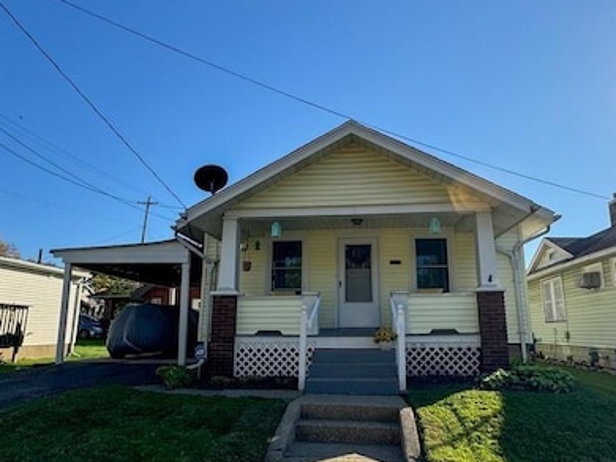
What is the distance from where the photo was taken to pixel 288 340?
27.1 ft

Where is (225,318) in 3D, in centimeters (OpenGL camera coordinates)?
(-160, -175, -847)

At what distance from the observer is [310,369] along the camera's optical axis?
782cm

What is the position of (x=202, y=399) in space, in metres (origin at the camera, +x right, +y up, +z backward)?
(-1.60, -2.61, -6.59)

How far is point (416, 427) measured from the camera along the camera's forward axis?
16.8 ft

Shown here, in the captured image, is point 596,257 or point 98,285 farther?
point 98,285

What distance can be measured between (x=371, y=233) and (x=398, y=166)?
2104mm

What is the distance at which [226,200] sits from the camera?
8741 millimetres

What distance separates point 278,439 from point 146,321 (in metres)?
10.5

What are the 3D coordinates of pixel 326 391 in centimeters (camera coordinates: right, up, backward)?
(32, -267, -695)

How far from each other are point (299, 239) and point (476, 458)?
6899 millimetres

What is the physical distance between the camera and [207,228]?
9.99 meters

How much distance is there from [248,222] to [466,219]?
484 centimetres

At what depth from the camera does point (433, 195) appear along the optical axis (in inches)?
334

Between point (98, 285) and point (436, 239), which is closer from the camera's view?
point (436, 239)

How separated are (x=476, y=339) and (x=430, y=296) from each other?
44.8 inches

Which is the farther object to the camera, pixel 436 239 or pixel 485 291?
pixel 436 239

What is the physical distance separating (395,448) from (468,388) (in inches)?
89.6

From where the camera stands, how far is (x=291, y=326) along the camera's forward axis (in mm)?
8361

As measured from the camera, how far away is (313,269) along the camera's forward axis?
10374mm

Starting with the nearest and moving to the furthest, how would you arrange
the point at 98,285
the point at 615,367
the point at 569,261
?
1. the point at 615,367
2. the point at 569,261
3. the point at 98,285

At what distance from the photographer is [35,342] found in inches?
666

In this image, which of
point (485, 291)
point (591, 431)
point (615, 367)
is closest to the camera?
point (591, 431)
